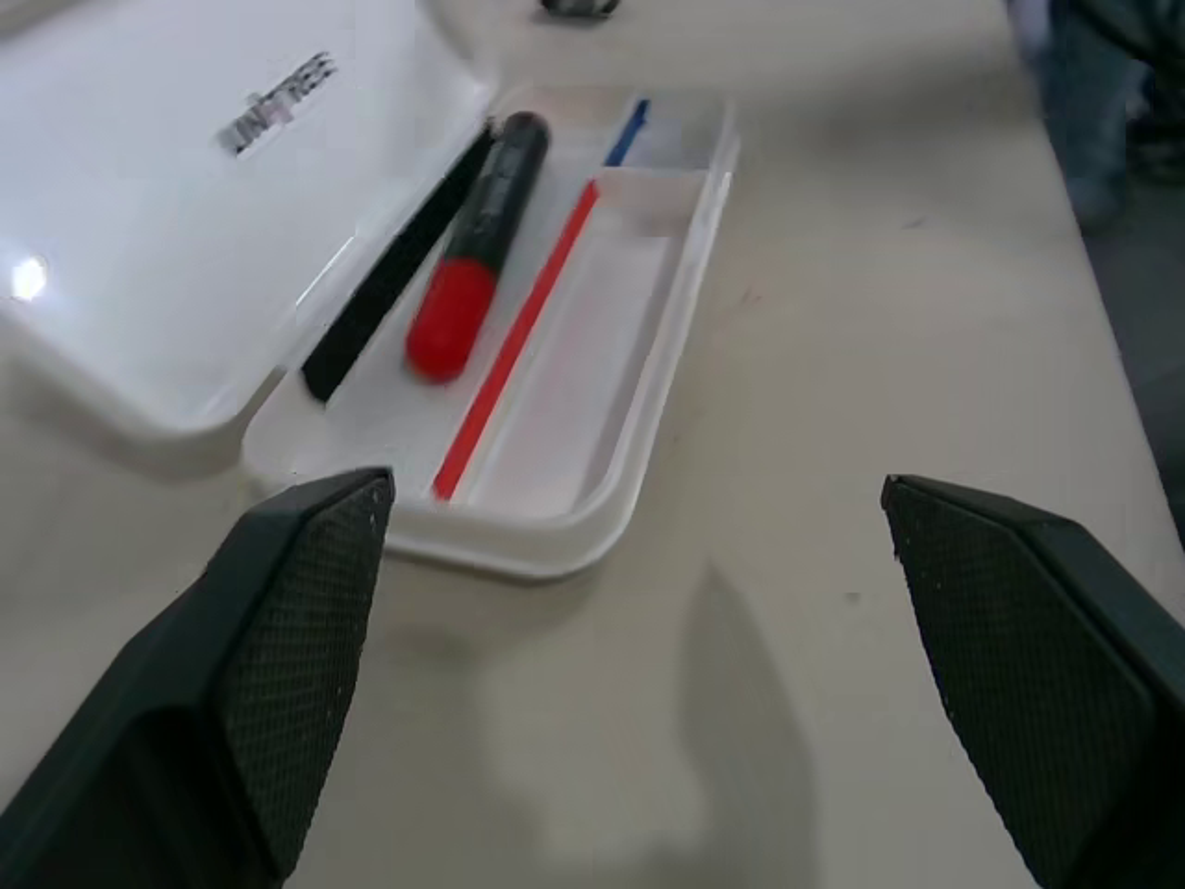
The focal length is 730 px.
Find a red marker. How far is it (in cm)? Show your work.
Location: (463, 286)
Opposite edges: (454, 235), (506, 257)
Size in the image = √((506 - 454)² + (257 - 235)²) = 56 px
True size ≈ 1.5 cm
Distance = focal length × true size / size in the image = 730 × 1.5 / 56 = 19.6 cm
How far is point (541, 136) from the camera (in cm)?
23.6
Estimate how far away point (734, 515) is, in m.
0.155
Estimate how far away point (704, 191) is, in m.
0.207
